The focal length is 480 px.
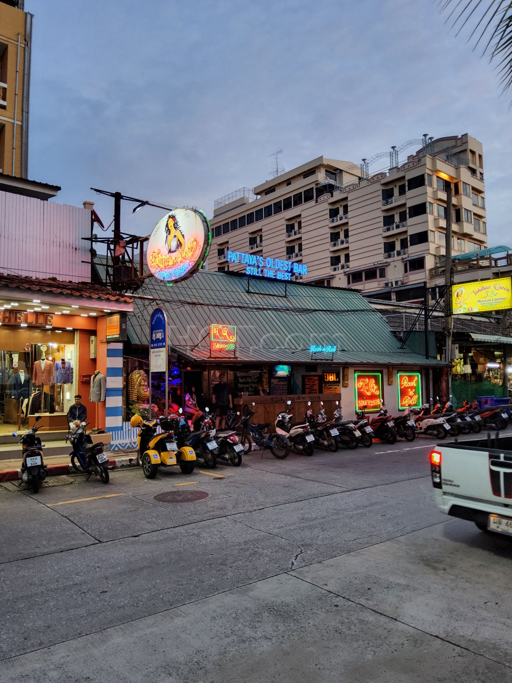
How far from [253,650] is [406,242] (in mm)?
48127

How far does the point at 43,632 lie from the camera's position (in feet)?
13.3

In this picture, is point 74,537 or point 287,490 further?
point 287,490

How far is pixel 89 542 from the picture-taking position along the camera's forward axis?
6.46 metres

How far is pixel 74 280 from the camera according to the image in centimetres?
1538

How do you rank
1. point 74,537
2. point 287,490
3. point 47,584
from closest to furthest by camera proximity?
point 47,584 < point 74,537 < point 287,490

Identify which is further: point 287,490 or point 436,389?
point 436,389

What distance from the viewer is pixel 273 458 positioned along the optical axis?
565 inches

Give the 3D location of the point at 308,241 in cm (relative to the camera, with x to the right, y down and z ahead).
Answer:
(630, -1197, 5806)

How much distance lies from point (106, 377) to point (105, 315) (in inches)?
75.7

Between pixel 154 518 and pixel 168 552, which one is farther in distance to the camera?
pixel 154 518

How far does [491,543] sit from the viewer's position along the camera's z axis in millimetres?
6262

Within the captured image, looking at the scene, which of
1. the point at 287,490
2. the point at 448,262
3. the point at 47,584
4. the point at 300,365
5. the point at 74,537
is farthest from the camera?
the point at 448,262

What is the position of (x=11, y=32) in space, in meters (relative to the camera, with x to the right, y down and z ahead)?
(-10.90, -13.77, 21.56)

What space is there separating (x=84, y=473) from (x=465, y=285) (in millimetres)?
19386

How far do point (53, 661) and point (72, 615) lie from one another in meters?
0.79

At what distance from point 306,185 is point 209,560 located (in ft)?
189

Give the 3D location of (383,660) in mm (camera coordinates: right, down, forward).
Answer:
(942, 2357, 3574)

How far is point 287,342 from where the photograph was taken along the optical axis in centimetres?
2147

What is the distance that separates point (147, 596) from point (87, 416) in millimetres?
10796

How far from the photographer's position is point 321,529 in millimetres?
6926

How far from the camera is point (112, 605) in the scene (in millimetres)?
4555

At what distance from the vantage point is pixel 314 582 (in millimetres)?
5055
